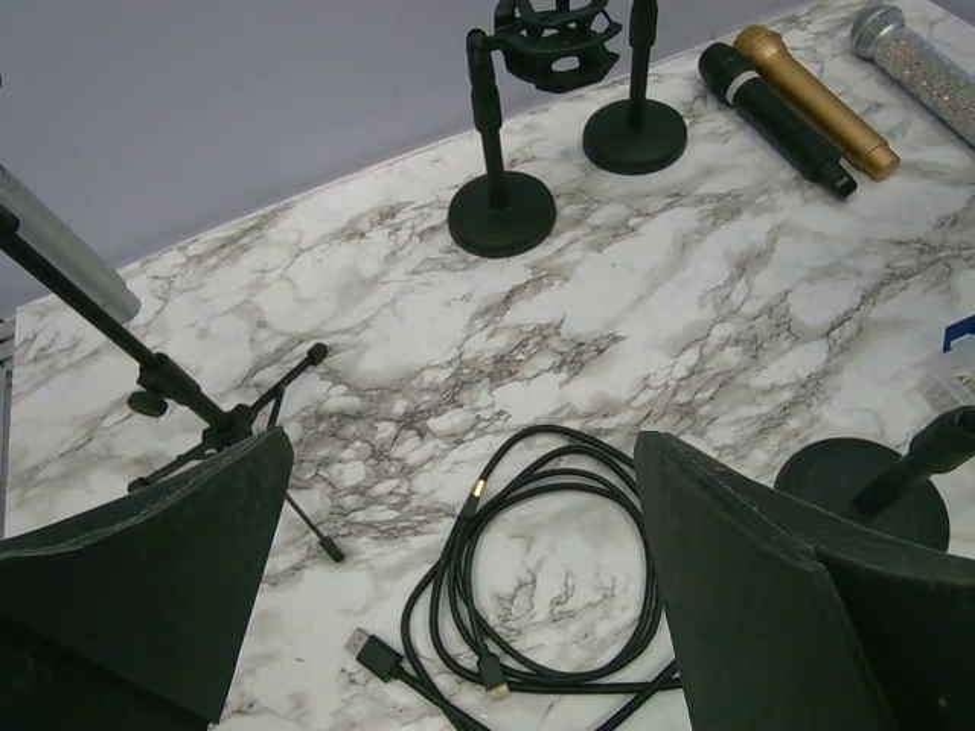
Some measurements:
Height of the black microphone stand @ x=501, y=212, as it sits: 18 centimetres.
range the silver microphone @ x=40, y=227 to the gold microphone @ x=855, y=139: 66 centimetres.
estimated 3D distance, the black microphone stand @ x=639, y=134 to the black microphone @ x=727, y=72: 12 centimetres.
